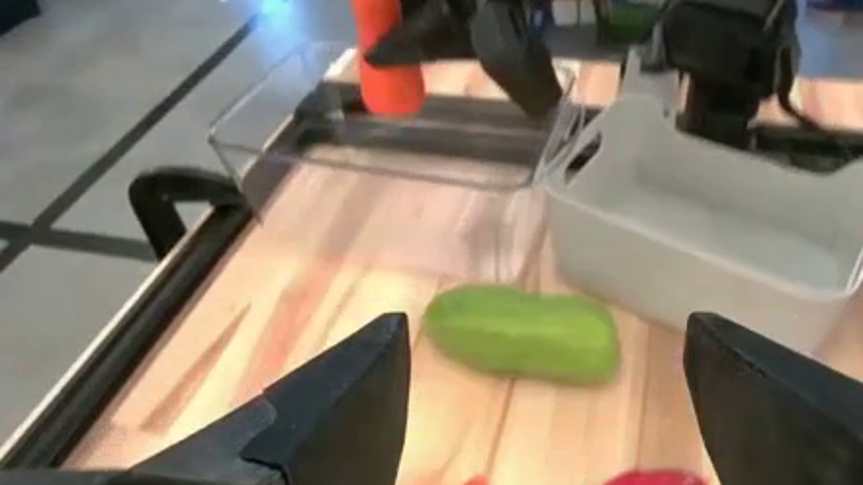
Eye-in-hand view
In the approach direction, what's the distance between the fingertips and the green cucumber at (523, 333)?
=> 9.2 inches.
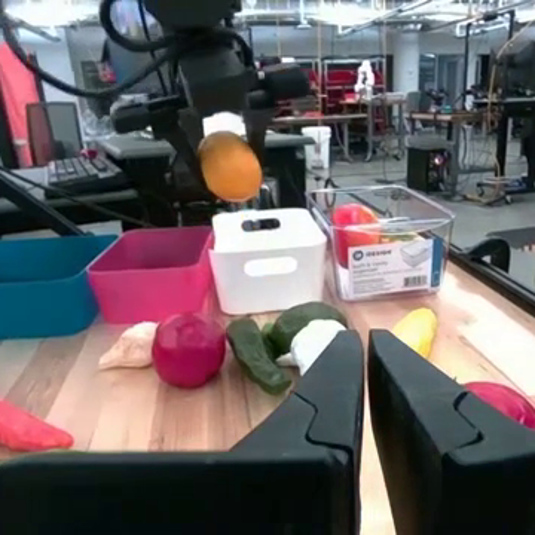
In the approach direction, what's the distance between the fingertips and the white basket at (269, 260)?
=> 16.8 inches.
